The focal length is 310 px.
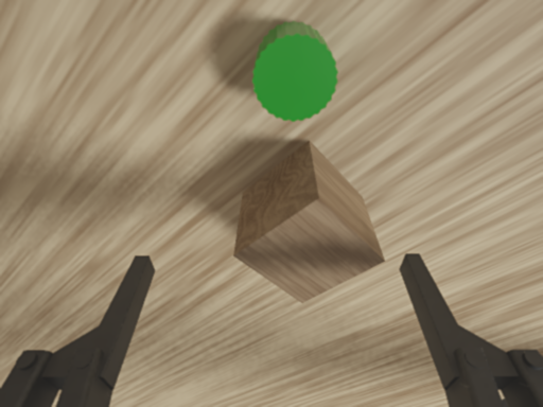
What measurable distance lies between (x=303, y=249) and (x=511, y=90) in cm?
9.8

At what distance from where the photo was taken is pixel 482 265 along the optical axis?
7.00 inches

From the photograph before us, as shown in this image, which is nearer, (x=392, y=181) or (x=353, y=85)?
(x=353, y=85)

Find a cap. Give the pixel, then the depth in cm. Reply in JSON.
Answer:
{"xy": [294, 72], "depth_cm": 9.3}

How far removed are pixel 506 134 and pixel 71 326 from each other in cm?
28.3

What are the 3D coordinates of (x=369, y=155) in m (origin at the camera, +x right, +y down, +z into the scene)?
(0.042, -0.021, 0.135)

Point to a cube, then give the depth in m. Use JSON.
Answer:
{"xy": [305, 227], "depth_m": 0.107}

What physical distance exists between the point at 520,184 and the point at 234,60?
5.41 inches

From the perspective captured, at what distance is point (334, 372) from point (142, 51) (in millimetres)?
266

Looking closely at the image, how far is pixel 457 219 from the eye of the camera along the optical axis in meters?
0.157

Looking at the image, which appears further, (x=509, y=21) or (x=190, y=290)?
(x=190, y=290)

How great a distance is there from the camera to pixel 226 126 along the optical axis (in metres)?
0.128

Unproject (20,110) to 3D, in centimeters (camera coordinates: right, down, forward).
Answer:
(-10.0, -3.7, 12.5)

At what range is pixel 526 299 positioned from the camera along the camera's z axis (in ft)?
0.645

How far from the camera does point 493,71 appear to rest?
113 mm

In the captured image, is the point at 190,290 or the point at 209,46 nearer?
the point at 209,46

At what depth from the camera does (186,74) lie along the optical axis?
116 millimetres

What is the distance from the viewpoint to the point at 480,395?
0.074 meters

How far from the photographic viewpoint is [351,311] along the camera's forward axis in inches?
8.16
